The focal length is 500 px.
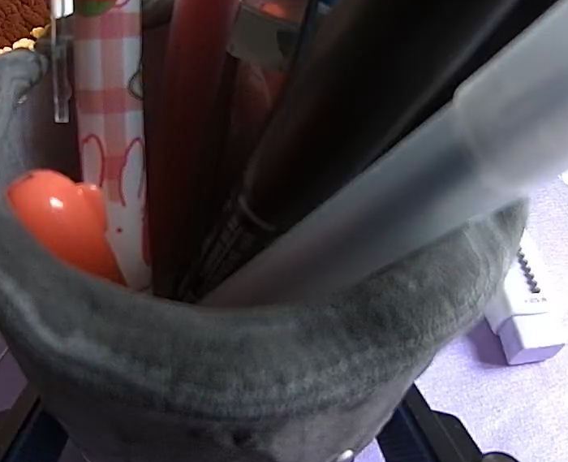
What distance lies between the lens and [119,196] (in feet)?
0.234

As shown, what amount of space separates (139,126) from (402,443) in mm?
78

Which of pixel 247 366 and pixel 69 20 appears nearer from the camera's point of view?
pixel 247 366

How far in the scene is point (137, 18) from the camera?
0.064 meters

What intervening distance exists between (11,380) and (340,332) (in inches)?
4.84

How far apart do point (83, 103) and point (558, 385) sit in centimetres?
15.6

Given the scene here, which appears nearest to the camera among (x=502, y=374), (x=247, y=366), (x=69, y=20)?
(x=247, y=366)

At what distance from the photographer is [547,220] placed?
0.193 metres

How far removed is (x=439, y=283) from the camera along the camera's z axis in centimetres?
4.3

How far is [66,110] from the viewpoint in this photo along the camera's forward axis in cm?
6.8

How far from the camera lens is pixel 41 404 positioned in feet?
0.286

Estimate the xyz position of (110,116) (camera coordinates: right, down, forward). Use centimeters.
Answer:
(-2.4, -1.6, 6.6)

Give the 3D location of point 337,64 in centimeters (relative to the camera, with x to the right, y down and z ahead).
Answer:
(0.6, -1.7, 4.9)

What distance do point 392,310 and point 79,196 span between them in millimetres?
42

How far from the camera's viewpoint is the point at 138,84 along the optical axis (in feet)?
0.223

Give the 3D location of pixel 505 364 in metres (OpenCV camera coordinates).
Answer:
(0.071, 0.042, 0.144)

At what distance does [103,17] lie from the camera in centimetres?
6.1

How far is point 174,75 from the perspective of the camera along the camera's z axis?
7.0 centimetres

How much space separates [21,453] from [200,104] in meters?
0.069

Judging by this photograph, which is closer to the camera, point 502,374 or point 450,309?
point 450,309

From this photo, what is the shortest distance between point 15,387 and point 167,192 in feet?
0.288

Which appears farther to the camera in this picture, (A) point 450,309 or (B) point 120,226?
(B) point 120,226

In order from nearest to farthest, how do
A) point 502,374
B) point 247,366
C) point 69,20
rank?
point 247,366, point 69,20, point 502,374
